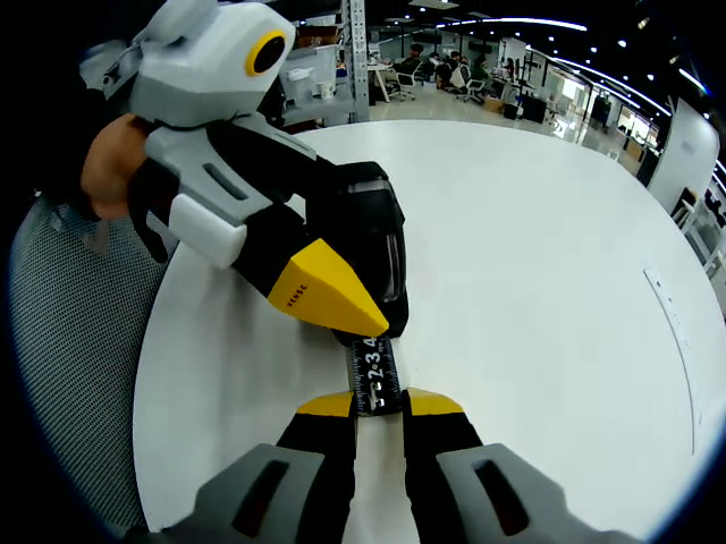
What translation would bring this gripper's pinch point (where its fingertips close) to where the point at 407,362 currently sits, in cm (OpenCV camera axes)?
(1.8, -1.2, 1.0)

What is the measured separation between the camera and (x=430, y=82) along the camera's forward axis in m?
3.73

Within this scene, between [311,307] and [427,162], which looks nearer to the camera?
[311,307]

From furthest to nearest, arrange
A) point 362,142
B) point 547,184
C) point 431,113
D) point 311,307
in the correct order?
point 431,113 → point 362,142 → point 547,184 → point 311,307

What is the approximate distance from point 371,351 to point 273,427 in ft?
0.25

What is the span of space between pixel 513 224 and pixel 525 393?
16.2 cm

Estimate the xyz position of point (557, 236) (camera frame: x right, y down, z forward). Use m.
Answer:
(0.198, -0.044, 0.197)

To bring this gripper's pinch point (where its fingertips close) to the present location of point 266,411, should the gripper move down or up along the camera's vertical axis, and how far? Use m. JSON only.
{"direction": "down", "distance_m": 0.019}

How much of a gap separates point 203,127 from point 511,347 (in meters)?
0.22

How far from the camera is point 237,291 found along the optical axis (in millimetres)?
174

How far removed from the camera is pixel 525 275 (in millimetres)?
168

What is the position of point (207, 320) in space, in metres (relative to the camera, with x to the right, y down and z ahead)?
(-0.131, 0.034, 0.158)

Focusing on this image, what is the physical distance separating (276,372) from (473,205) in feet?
0.76

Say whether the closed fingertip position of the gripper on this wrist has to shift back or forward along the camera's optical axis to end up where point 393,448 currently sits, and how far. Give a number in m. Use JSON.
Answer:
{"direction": "back", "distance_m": 0.020}

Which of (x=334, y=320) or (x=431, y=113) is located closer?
(x=334, y=320)

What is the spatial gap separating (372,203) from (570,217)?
0.28 metres

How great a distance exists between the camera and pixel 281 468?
0.163 ft

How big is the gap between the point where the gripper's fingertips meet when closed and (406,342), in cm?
3.3

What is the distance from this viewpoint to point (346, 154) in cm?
30.8

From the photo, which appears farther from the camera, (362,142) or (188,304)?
(362,142)

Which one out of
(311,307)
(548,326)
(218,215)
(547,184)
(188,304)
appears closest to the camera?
(218,215)

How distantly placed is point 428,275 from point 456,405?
0.342 ft

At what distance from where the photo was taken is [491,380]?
0.405ft

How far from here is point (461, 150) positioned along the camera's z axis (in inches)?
12.37

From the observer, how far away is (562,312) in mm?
145

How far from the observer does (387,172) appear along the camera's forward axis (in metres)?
0.27

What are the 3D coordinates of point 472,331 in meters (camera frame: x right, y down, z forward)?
(0.066, 0.035, 0.144)
